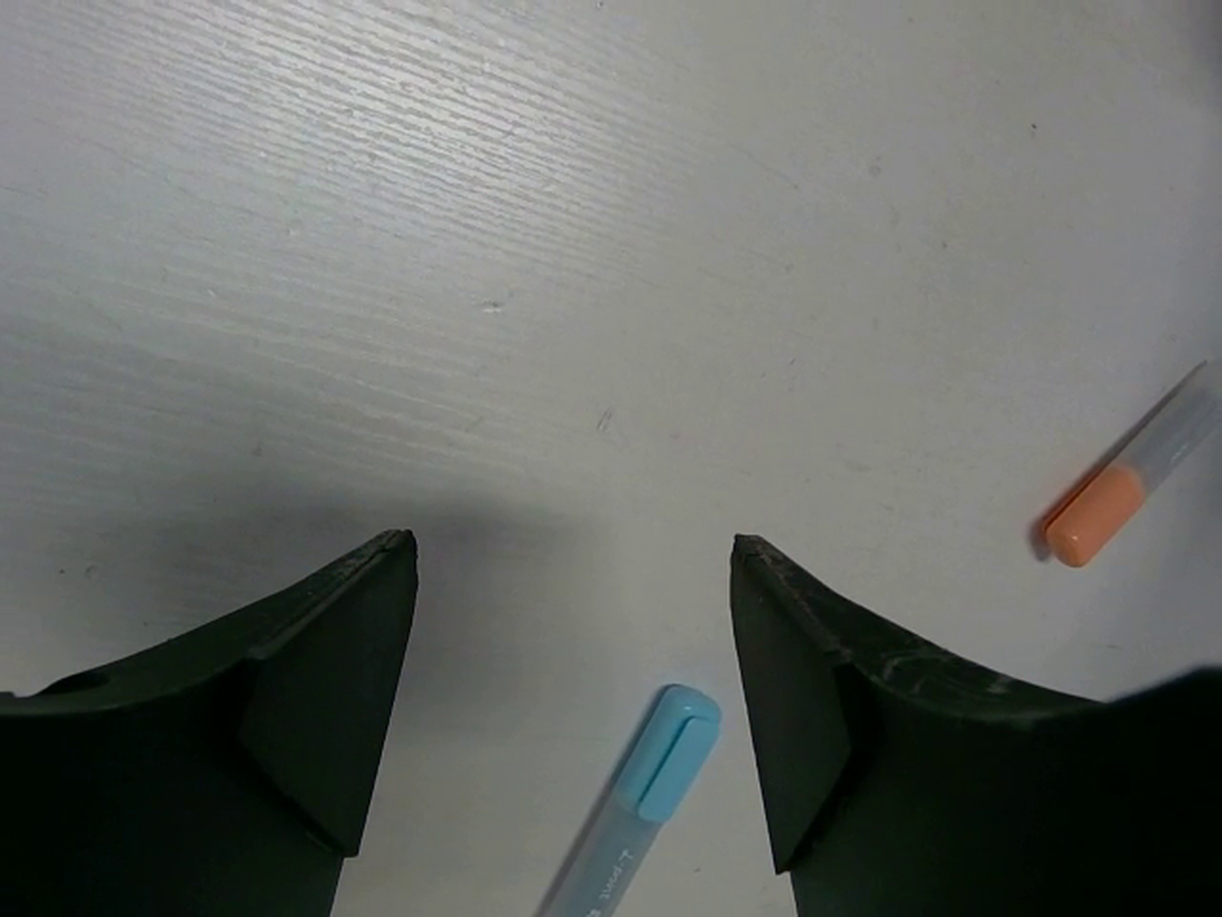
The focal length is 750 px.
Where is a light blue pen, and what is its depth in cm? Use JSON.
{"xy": [655, 778], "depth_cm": 25.6}
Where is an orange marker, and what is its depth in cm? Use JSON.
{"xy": [1114, 495], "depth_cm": 31.4}
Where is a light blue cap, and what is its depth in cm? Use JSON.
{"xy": [676, 740], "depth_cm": 25.6}
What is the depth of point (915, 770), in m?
0.062
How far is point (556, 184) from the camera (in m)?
0.207
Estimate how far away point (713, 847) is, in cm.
29.6
